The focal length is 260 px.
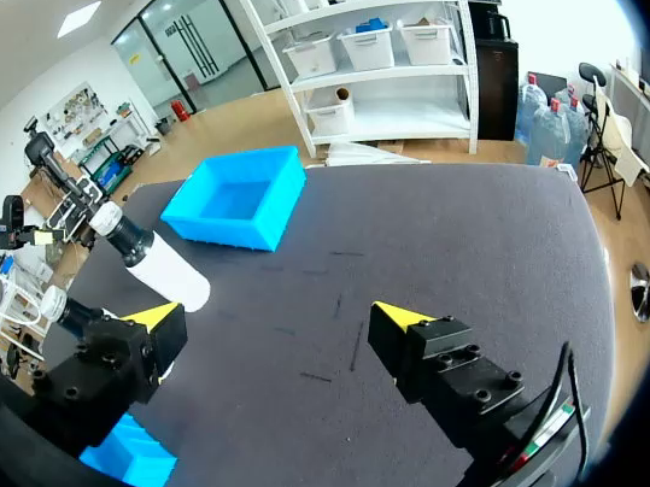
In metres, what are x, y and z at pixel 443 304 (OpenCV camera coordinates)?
(0.134, 0.070, 0.261)

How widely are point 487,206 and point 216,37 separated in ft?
13.007

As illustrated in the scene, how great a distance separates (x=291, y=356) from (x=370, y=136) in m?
1.472

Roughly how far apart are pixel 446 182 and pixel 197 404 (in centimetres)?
46.7

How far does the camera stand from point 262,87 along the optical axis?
3.099m

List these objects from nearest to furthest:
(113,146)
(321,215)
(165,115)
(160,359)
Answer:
(160,359), (321,215), (113,146), (165,115)

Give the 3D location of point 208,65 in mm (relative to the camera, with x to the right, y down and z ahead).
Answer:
(-1702, -2697, 2874)

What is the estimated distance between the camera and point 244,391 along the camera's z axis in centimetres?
25.4

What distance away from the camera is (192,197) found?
449 millimetres

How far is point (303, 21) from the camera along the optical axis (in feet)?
3.170

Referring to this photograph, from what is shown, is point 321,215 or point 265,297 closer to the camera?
point 265,297

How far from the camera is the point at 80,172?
7.046ft

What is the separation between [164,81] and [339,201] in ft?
15.491

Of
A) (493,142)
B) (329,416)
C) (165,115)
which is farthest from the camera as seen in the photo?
(165,115)

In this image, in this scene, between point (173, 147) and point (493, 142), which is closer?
point (493, 142)

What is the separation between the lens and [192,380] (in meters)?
0.270

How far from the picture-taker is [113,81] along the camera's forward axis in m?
2.652

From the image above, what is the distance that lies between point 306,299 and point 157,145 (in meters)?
4.225

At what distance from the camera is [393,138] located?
1.434 metres

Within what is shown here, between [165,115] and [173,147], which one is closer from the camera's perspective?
[173,147]

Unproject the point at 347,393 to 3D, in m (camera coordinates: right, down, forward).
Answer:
(0.029, 0.157, 0.233)

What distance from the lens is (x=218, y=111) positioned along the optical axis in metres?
3.244

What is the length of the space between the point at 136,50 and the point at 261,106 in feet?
9.432
